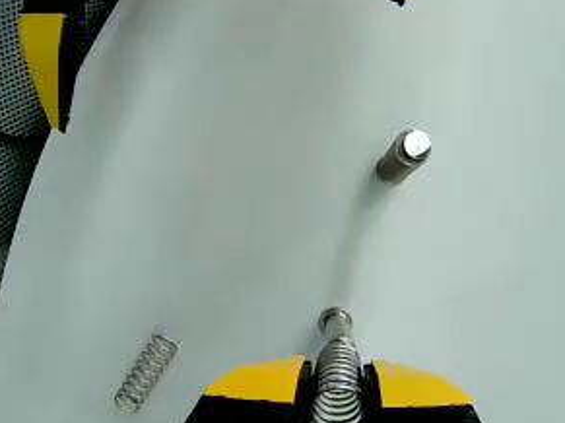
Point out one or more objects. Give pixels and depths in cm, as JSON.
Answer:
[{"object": "loose spring", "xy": [146, 371], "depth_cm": 20.7}]

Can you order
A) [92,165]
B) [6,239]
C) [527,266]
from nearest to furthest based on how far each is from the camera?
[527,266] → [92,165] → [6,239]

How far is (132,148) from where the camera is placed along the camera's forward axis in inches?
8.88

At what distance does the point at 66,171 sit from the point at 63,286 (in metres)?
0.069

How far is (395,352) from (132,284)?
0.148 meters

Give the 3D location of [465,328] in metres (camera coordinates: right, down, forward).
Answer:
(0.098, 0.067, 0.205)

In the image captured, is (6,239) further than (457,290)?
Yes

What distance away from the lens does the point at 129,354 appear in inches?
8.57

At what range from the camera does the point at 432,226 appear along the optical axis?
21.0cm

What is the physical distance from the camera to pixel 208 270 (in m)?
0.217

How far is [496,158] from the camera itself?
21.0cm

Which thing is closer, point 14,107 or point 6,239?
point 14,107

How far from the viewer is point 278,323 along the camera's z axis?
21.3 centimetres

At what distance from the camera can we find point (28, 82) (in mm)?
233

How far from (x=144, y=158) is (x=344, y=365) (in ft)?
0.544

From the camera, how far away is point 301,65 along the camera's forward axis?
0.728ft

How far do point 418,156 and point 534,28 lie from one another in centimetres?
15.8

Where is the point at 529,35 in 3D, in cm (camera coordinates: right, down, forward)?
(15.8, -11.1, 21.3)
